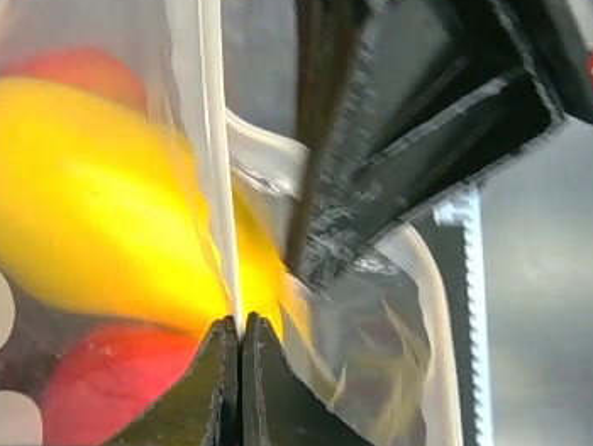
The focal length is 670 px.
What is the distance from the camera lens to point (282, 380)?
0.338ft

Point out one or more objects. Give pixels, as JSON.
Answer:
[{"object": "zipper", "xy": [197, 92]}]

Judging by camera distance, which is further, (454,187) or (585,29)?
(454,187)

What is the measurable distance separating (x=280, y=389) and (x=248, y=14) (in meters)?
0.426

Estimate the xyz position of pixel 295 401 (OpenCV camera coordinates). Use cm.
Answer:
(0.0, 2.6, 9.5)

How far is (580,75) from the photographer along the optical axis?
0.156m

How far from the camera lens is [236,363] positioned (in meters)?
0.115

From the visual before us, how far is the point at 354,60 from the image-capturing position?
5.96 inches

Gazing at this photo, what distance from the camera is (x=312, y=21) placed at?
0.538 ft

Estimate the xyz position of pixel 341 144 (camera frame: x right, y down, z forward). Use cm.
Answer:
(1.1, -1.9, 16.6)

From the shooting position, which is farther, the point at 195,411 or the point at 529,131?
the point at 529,131

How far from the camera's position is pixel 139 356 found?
0.589ft

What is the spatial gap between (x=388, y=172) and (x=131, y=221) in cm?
7.0

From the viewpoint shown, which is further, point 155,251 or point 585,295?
point 585,295

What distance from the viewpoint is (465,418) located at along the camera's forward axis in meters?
0.497

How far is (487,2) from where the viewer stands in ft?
0.492

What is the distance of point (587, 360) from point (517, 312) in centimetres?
7.8

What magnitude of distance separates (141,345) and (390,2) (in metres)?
0.108
